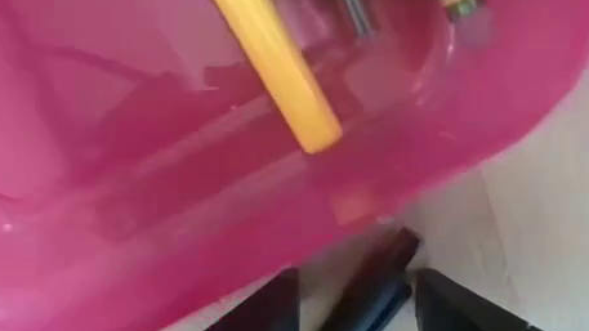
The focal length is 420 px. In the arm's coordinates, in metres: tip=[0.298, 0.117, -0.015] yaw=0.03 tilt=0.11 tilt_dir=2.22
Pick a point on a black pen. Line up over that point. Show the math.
Black pen: at (355, 311)
Spot straight below the gripper: (362, 290)
Gap right in the image ≈ -0.002 m
Gap up in the image ≈ -0.003 m
Image right, in the arm's axes = (cos(yaw), sin(yaw)) = (cos(0.03), sin(0.03)) = (1.000, 0.030)
Image up, in the arm's axes = (-sin(yaw), cos(yaw)) = (-0.030, 1.000)
Move = gap right · image right + gap up · image up = -0.002 · (1.000, 0.030) + (-0.003) · (-0.030, 1.000) = (-0.002, -0.003) m
Target = tip + move = (0.298, 0.117) + (-0.002, -0.003) = (0.296, 0.114) m
Distance to move = √((-0.002)² + (-0.003)²) = 0.004 m
Already lined up (within 0.02 m)? 0.004 < 0.02, so yes
